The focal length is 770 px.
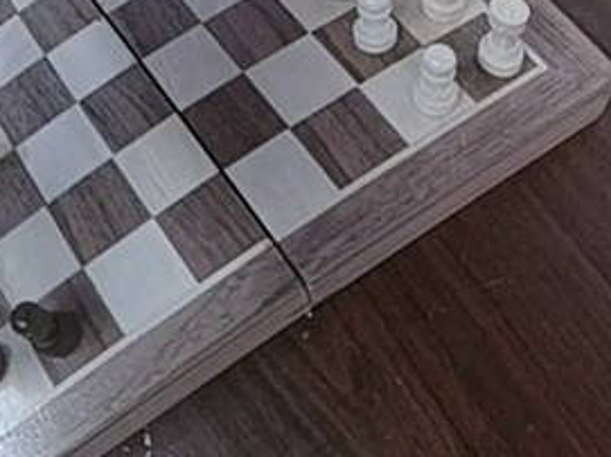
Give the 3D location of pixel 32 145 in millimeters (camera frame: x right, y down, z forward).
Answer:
(-103, -34, 279)

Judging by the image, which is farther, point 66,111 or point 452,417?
point 66,111

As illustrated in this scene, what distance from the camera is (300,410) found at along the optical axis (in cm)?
25.7

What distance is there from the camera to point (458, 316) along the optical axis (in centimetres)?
26.4

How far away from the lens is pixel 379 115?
0.879ft

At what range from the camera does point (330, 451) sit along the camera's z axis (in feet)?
0.822

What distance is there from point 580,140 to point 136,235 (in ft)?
0.560

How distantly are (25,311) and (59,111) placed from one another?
0.091 m

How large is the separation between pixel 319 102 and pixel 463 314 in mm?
91

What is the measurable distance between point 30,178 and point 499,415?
7.44 inches

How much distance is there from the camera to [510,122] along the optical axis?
0.862 feet

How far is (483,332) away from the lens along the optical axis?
0.261m

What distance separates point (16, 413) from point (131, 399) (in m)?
0.042

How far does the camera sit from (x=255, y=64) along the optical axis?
0.281 meters

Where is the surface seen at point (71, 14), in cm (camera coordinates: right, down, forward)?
(-9.6, -9.1, 30.1)

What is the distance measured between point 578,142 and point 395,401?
0.124 metres

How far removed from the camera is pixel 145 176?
26.8 centimetres

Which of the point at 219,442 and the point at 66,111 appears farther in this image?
the point at 66,111

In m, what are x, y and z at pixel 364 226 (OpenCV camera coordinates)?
(0.019, -0.001, 0.252)

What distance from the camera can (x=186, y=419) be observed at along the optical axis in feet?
0.850

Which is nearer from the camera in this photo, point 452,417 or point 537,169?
point 452,417
